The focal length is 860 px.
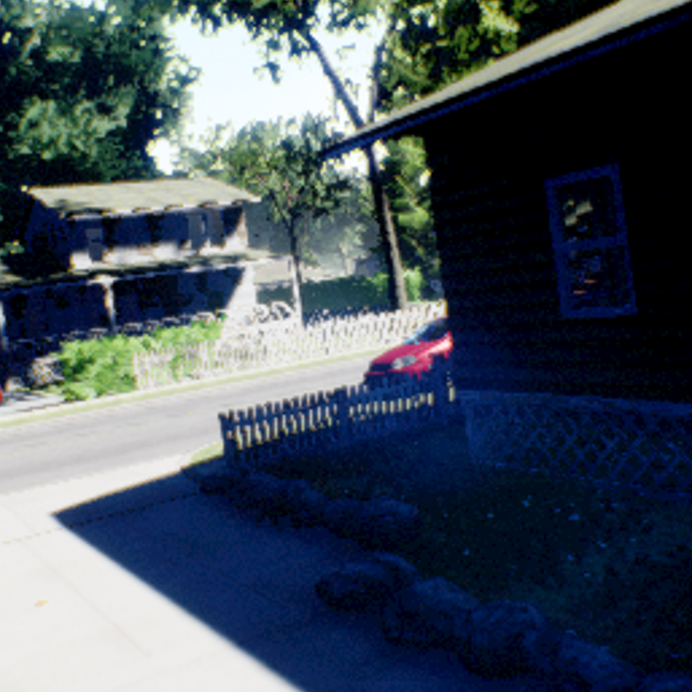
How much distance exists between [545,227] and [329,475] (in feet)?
15.8

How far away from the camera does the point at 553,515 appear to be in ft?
29.3

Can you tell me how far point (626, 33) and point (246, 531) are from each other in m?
6.60

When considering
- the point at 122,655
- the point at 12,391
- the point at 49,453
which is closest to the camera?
the point at 122,655

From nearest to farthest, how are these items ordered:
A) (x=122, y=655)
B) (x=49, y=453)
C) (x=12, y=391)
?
1. (x=122, y=655)
2. (x=49, y=453)
3. (x=12, y=391)

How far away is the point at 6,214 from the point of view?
62.1 metres

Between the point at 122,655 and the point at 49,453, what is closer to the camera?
the point at 122,655

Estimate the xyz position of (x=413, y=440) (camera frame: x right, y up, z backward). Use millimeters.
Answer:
(1070, -1513, -14166)

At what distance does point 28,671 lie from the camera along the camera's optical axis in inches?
272

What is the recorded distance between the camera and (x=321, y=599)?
24.2ft

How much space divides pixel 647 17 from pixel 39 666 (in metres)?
7.12

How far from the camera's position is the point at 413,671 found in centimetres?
607

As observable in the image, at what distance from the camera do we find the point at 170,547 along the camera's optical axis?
388 inches

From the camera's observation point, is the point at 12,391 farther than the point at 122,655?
Yes

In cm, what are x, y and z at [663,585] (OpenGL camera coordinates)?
(251, -189, -702)

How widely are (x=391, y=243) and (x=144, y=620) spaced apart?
1127 inches

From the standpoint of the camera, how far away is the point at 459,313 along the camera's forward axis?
11446 millimetres

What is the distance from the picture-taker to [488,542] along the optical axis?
8511 millimetres

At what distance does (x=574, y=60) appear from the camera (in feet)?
25.1

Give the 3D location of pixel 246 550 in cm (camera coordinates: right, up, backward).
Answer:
(-110, -220, -937)

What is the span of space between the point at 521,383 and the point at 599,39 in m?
4.57

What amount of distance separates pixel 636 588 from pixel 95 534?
675cm
